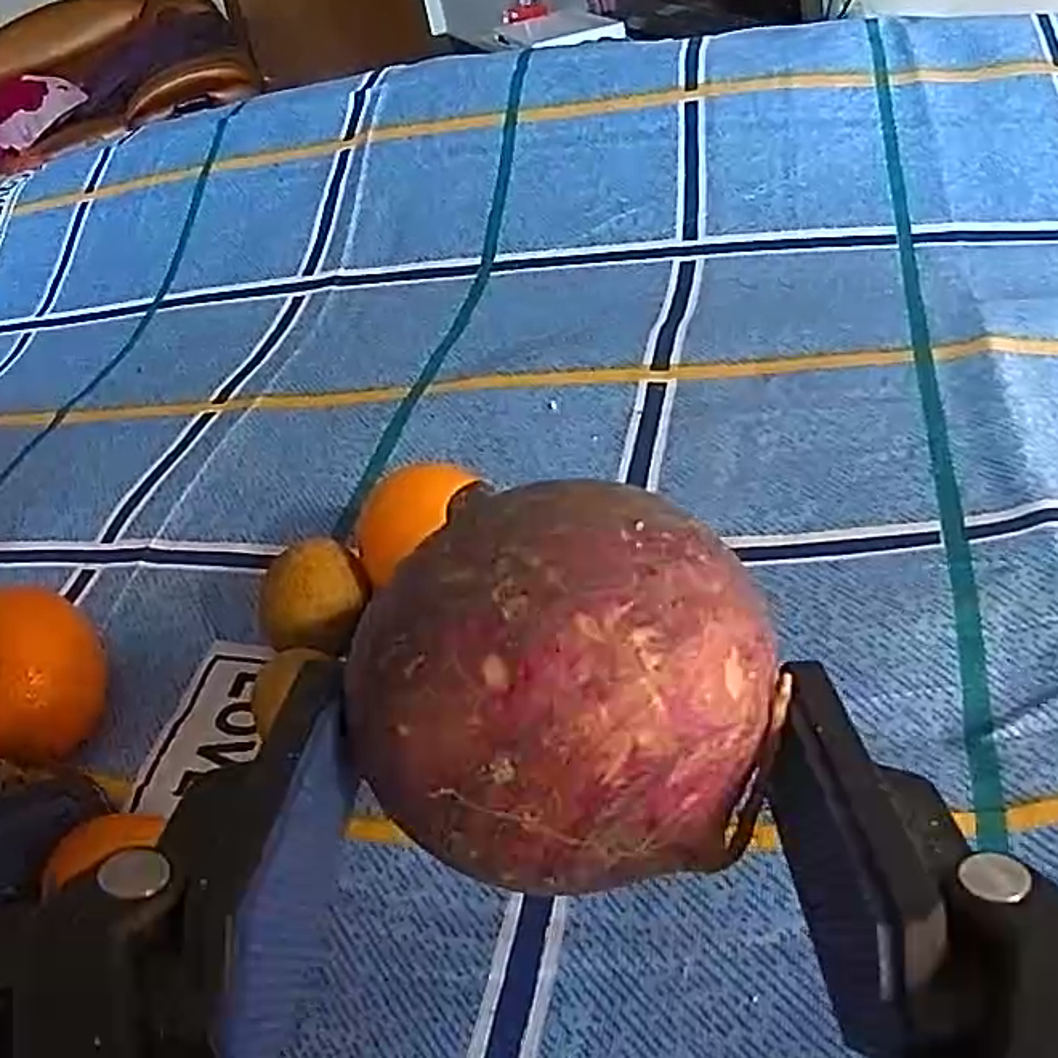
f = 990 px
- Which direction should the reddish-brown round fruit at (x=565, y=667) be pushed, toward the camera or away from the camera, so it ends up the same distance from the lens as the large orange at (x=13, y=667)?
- away from the camera
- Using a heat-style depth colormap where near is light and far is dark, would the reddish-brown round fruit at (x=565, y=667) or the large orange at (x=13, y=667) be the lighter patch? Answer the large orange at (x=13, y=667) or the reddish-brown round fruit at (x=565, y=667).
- the reddish-brown round fruit
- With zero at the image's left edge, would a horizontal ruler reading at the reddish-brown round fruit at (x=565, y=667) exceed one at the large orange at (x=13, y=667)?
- yes
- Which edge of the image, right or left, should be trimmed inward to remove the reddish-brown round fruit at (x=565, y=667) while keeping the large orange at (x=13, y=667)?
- right
